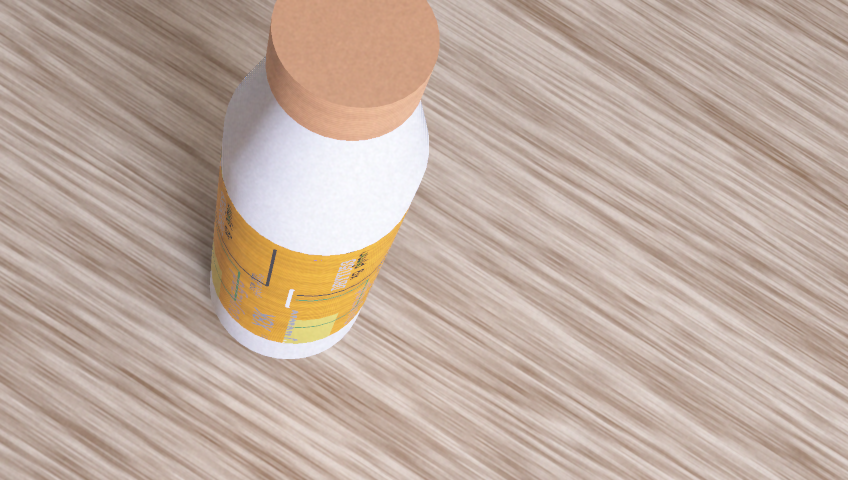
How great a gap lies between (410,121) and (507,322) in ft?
0.412

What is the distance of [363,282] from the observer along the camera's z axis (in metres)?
0.281

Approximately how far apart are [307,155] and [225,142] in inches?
1.03

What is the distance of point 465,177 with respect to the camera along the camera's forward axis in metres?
0.355

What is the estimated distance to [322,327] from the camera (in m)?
0.301

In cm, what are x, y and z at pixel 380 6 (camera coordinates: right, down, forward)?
(-0.8, -4.2, 21.1)

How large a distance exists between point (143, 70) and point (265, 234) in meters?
0.121

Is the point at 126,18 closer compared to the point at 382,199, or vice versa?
the point at 382,199

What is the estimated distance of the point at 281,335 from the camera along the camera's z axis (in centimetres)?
30.3

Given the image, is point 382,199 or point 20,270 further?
point 20,270

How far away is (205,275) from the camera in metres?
0.328

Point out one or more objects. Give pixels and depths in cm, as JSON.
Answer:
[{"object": "bottle", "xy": [319, 169], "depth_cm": 22.4}]

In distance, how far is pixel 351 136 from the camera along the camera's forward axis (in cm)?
21.3

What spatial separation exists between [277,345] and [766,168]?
0.169m

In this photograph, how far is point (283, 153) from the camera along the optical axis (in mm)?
224

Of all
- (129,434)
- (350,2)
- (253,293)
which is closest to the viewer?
(350,2)

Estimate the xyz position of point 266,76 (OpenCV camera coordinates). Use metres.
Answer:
(-0.030, -0.031, 0.223)

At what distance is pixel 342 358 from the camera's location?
1.071 ft
